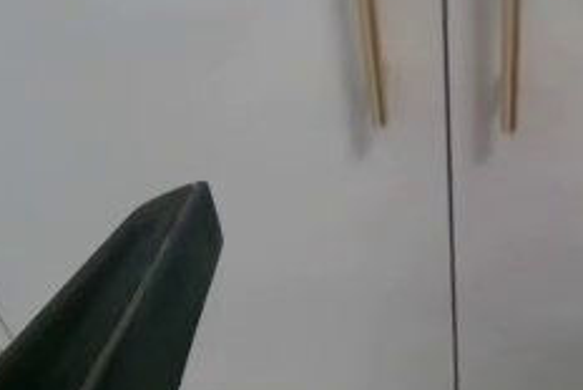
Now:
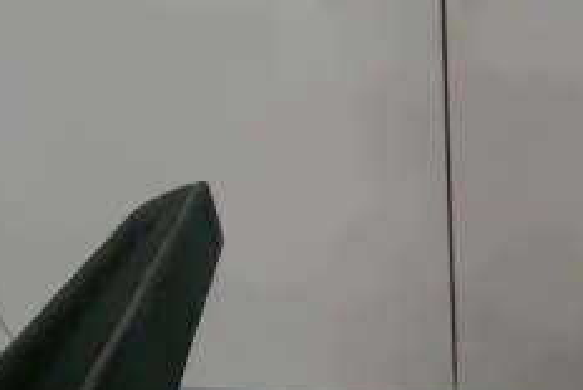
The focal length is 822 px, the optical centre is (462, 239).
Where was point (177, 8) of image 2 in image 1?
[220, 168]
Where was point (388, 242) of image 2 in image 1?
[400, 347]
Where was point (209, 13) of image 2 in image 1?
[249, 172]
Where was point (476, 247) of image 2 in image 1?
[478, 353]
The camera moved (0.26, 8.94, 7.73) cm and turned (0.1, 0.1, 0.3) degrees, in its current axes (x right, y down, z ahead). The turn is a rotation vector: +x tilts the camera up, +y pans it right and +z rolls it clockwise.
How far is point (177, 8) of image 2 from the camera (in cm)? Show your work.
Same point in image 1: (220, 168)
Lens distortion: small
Corrected for the turn = (220, 168) rotated by (-0.1, -0.1, -0.3) degrees = (218, 171)
Parallax in y = 171 − 8 = 163 px
Pixels from centre = 171 − 239 = -68 px
Depth = (focal length × move down − pixels from centre × move ahead) / parallax = (822 × 8.94 − (-68) × 7.73) / 163 = (7348.68 − (-525.64)) / 163 = 7874.32 / 163 = 48.3 cm
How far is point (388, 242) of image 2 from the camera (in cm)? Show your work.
Same point in image 1: (400, 347)
Lens distortion: small
Corrected for the turn = (400, 347) rotated by (-0.1, -0.1, -0.3) degrees = (399, 349)
Parallax in y = 349 − 242 = 107 px
Pixels from centre = 349 − 239 = 110 px
Depth = (focal length × move down − pixels from centre × move ahead) / parallax = (822 × 8.94 − 110 × 7.73) / 107 = (7348.68 − 850.3) / 107 = 6498.38 / 107 = 60.7 cm
